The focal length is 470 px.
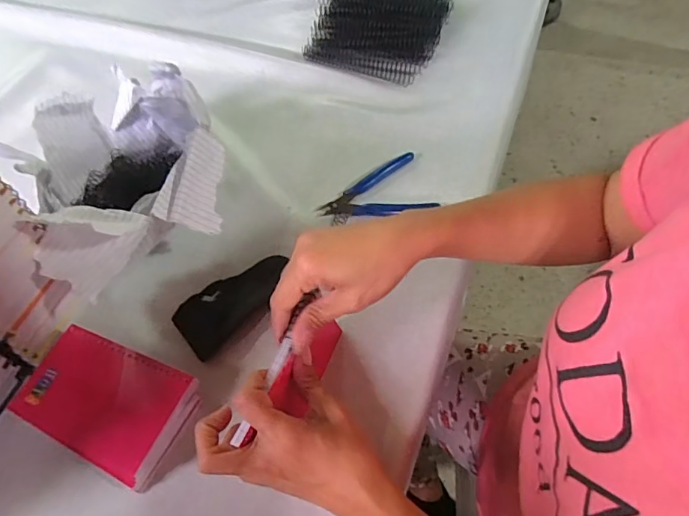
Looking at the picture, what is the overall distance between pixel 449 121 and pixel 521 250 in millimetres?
249

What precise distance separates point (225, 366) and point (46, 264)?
0.170 metres

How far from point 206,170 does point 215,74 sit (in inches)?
10.72

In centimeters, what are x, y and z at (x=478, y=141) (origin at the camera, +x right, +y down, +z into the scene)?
(15.3, -13.3, 54.0)

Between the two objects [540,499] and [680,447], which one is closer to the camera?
[680,447]

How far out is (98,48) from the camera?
685mm

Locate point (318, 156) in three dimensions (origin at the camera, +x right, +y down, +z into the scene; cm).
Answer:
(-3.0, -11.8, 55.1)

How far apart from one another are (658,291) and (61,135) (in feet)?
1.788

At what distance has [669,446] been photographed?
219mm

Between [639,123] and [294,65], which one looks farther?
[639,123]

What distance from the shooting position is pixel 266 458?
308 millimetres

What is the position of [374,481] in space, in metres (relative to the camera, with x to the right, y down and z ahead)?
(0.020, 0.148, 0.313)

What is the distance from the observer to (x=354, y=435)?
32.3 centimetres

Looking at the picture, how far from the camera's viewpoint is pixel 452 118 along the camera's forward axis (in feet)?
1.859

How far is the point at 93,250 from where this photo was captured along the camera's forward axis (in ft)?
1.289

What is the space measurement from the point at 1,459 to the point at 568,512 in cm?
44.2

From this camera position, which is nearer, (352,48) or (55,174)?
(55,174)

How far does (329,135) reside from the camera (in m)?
0.567

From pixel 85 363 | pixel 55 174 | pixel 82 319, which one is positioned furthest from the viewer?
pixel 55 174

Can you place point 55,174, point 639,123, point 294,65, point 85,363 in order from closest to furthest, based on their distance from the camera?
point 85,363 < point 55,174 < point 294,65 < point 639,123

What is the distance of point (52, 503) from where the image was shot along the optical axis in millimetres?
372

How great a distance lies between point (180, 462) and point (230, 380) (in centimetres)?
7.4

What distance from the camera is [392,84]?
60.8 cm
